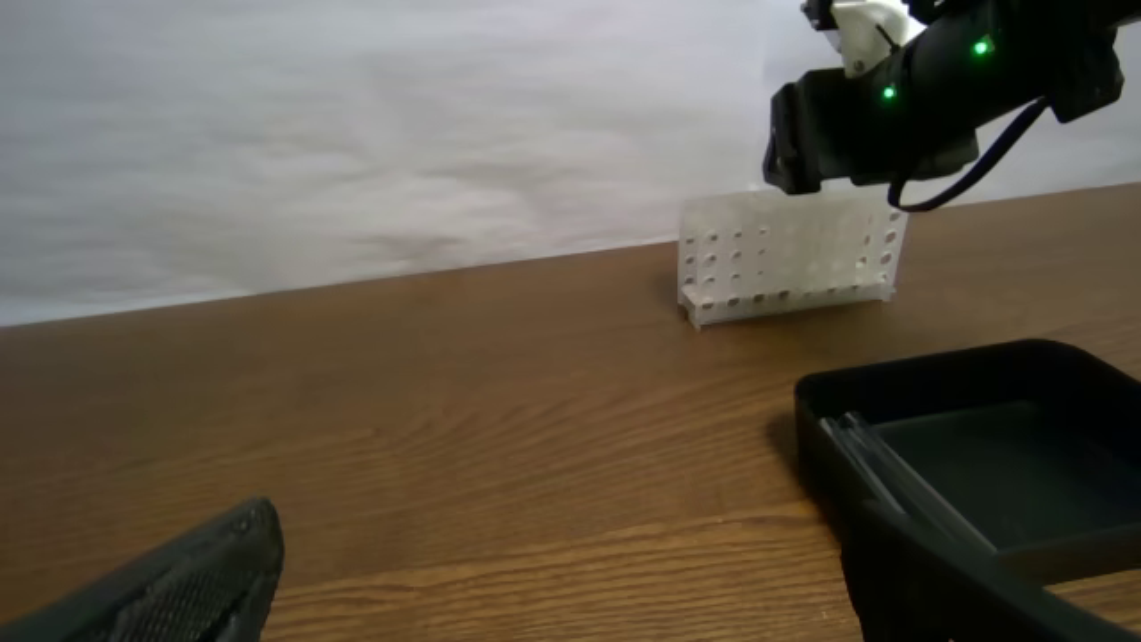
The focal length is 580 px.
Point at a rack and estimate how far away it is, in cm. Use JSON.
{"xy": [790, 259], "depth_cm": 46.7}
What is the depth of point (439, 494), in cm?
34.2
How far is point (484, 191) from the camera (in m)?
0.60
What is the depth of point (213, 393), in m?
0.45
